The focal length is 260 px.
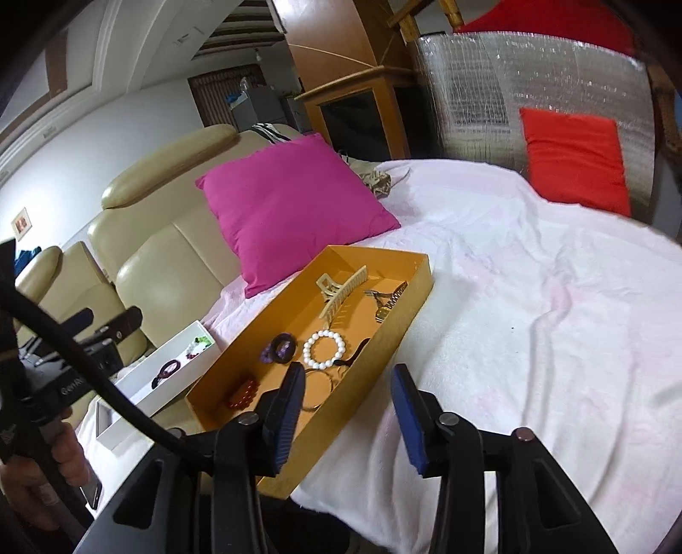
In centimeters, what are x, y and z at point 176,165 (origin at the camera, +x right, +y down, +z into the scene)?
(-50.5, -40.4, 58.8)

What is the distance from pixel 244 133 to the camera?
79.8 centimetres

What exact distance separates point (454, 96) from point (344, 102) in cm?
44.6

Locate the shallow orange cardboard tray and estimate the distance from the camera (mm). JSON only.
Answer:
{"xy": [382, 340], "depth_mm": 295}

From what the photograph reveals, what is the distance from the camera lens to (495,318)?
317 mm

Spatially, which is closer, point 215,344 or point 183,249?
point 215,344

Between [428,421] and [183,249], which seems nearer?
[428,421]

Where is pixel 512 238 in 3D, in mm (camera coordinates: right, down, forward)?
(329, -121, 429)

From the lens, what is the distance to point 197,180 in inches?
22.90

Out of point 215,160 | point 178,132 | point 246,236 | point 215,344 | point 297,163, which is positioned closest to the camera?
point 215,344

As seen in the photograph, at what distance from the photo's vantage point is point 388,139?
85.4 cm

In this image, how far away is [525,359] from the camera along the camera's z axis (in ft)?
0.831

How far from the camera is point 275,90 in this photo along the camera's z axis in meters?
3.339

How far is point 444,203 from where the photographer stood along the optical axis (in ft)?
1.985

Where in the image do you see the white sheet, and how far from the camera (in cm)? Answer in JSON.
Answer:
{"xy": [533, 298], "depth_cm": 31.1}

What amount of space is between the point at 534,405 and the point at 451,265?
0.886ft

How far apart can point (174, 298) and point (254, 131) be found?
28.58 inches

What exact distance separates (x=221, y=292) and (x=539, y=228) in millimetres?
741

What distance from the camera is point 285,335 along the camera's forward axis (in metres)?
0.393
